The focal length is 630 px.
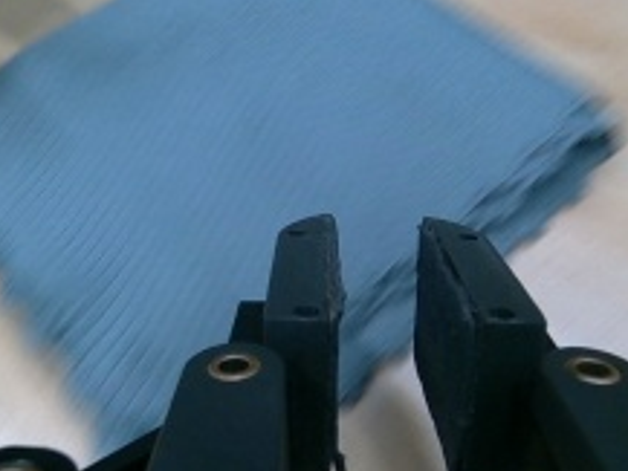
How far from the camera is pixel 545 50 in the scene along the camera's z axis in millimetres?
169

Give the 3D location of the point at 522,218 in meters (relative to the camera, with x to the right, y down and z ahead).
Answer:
(0.047, -0.004, 0.140)

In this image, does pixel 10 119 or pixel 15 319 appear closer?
pixel 15 319

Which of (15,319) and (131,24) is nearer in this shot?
(15,319)

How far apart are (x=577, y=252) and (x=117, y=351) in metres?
0.10

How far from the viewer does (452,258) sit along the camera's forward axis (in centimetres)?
8.4

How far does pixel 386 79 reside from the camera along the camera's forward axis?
166mm

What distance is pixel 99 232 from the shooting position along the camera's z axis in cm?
14.8

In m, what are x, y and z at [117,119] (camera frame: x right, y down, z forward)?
(-0.051, -0.030, 0.166)

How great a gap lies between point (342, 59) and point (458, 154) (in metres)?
0.04

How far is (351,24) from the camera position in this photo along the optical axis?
0.18 metres

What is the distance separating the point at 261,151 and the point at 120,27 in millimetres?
67

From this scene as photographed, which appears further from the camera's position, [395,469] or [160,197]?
[160,197]

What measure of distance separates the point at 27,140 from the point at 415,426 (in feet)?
0.40

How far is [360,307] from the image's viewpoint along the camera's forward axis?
0.12m

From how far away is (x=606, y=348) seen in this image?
0.12 meters

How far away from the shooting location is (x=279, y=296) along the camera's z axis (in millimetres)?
78

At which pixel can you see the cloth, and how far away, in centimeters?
(247, 122), 16.2 centimeters
